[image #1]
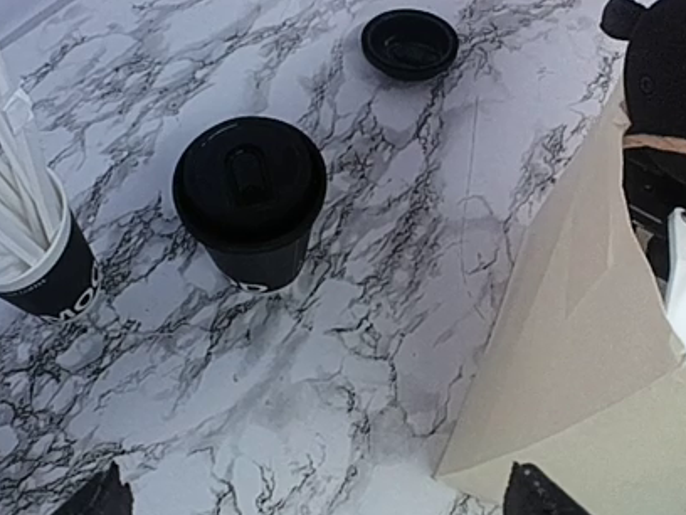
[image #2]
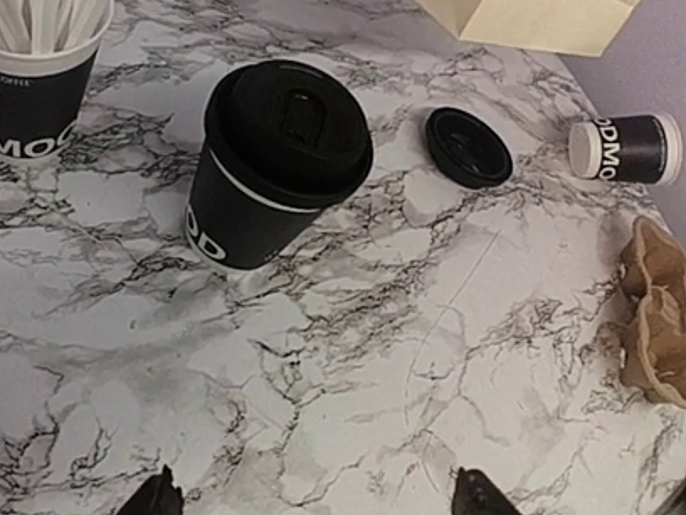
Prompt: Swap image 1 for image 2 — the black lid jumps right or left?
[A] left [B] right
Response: B

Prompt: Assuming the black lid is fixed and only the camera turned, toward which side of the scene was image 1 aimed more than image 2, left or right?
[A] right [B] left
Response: A

